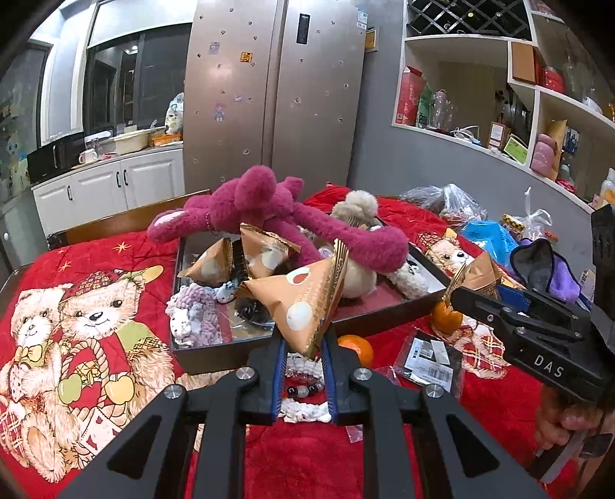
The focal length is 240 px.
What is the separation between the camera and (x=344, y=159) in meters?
1.230

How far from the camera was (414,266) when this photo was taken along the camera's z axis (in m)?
0.294

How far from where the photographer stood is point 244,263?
0.773 feet

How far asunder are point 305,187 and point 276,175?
0.589 feet

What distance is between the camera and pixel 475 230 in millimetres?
411

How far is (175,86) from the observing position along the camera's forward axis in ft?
3.988

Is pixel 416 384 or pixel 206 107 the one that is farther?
pixel 206 107

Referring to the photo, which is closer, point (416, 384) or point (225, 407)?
point (225, 407)

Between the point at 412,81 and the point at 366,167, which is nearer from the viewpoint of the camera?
the point at 412,81

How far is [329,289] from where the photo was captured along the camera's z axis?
0.344 feet

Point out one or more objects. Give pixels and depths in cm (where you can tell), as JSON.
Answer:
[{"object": "dark rectangular tray", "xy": [384, 320], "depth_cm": 22.0}, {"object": "fuzzy magenta plush toy", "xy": [268, 214], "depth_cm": 22.5}, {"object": "stiff orange-gold pyramid snack packet", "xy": [303, 303], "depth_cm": 10.3}, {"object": "clear barcoded sleeve", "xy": [430, 357]}]

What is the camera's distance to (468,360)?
0.199 m

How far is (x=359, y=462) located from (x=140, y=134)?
180.5cm

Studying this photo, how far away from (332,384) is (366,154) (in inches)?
52.25

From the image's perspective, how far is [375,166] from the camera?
3.737 feet

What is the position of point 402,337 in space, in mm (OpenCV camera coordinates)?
(106, 78, 227)

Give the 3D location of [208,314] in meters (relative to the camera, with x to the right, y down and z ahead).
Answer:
(-0.089, 0.047, 0.207)

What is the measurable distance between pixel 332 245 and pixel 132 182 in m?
1.559
